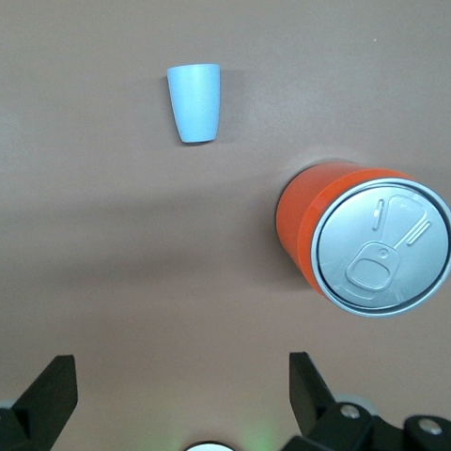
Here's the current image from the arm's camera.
> From the camera's viewpoint, would 'go left of the can at (368, 234)' be a good hint for finding the light-blue cup at (193, 82)?
yes
> Suppose the light-blue cup at (193, 82) gets towed away from the can at (368, 234). Which side of the light-blue cup at (193, 82) is at the front, left or right?
left
